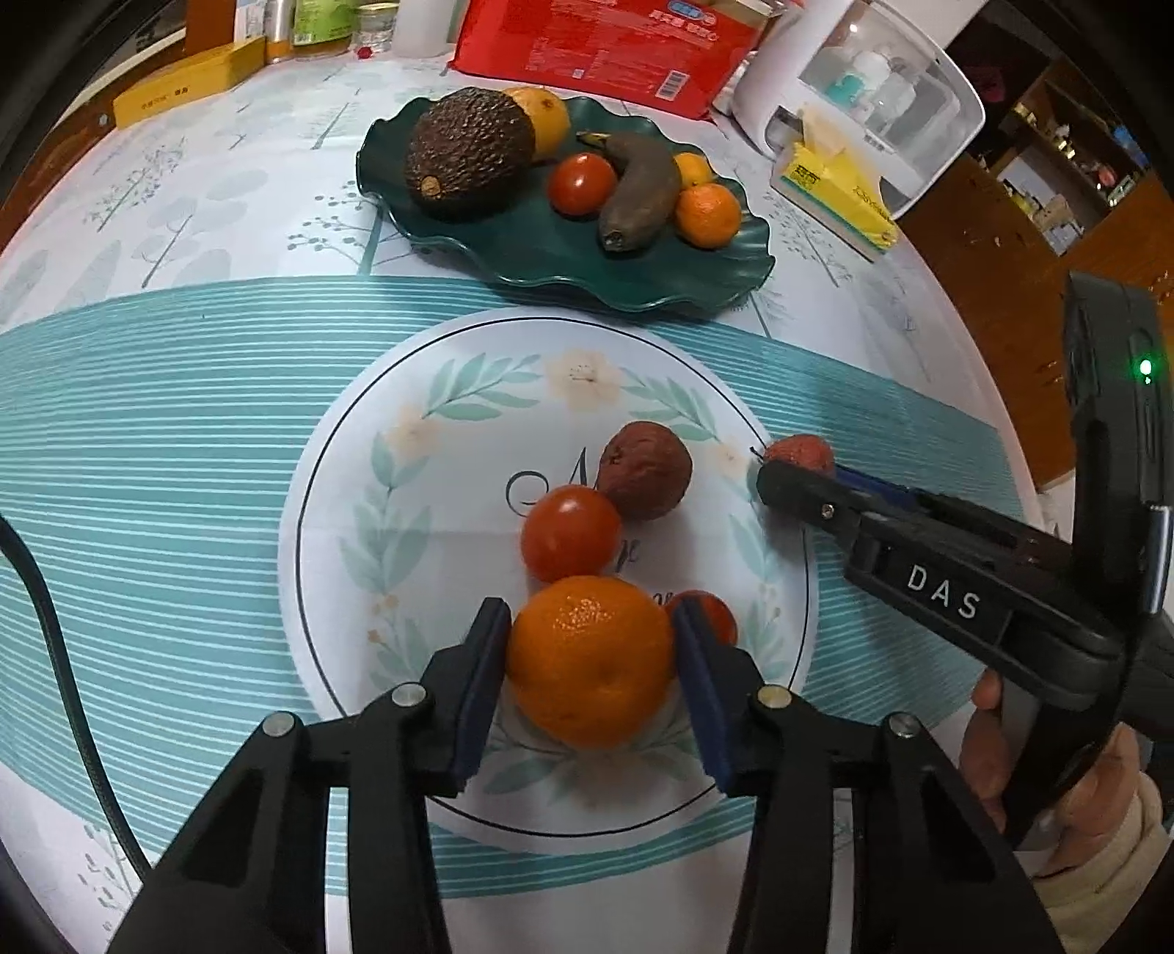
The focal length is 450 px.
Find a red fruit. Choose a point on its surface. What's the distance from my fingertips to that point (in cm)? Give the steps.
Where the fingertips would meet: at (583, 615), depth: about 13.1 cm
Red fruit: at (572, 528), depth: about 12.5 cm
Ahead = object depth - fingertip depth = 12.5 - 13.1 = -0.6 cm
Right of the fingertips: about -0.3 cm
Down from the fingertips: about -2.6 cm
Straight-line distance = sqrt(ahead^2 + right^2 + down^2) = sqrt((-0.6)^2 + (-0.3)^2 + (-2.6)^2) = 2.7 cm
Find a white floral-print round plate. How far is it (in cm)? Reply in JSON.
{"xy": [417, 478], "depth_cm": 13.9}
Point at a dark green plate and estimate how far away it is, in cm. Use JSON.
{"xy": [527, 246], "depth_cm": 18.6}
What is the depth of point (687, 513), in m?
0.17
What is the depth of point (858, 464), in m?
0.21
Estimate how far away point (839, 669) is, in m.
0.16
